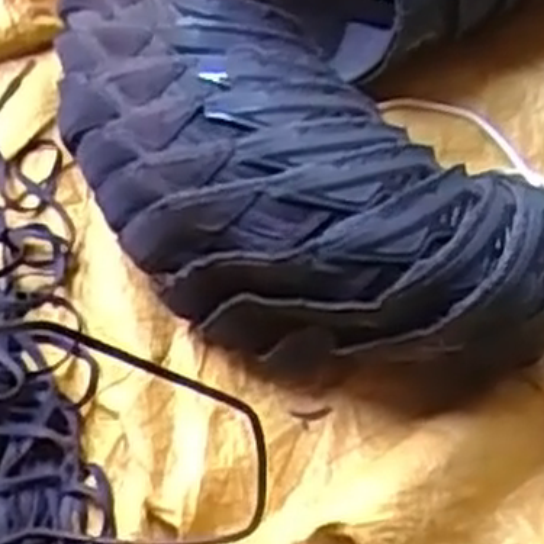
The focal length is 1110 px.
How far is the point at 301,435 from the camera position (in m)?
0.758

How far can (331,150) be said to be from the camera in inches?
27.29

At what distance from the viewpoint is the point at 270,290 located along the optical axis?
2.309ft

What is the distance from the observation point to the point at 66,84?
82.2 centimetres

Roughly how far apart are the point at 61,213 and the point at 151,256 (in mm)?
107

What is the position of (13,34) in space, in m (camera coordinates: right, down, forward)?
(-0.211, -0.195, 0.903)

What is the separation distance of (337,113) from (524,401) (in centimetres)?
23.6

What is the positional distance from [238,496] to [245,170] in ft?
0.686

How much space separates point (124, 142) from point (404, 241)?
220 mm

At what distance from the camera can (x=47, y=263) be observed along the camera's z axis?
816 millimetres

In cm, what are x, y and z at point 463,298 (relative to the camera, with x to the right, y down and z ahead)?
(11.6, 1.6, 66.8)

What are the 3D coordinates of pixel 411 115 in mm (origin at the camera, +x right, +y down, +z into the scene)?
(112, -126, 884)

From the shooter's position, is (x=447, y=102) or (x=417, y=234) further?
(x=447, y=102)

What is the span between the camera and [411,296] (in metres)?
0.672

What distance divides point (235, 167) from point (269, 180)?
2.7 cm

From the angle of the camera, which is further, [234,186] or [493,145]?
[493,145]

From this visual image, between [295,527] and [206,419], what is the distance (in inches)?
3.62

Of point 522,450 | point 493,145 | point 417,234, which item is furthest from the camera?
point 493,145

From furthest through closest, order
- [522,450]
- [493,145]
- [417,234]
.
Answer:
[493,145] → [522,450] → [417,234]

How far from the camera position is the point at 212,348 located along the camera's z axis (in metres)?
0.775

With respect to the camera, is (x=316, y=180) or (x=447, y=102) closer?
(x=316, y=180)

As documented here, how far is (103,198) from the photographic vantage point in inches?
31.42

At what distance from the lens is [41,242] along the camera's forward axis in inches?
32.39
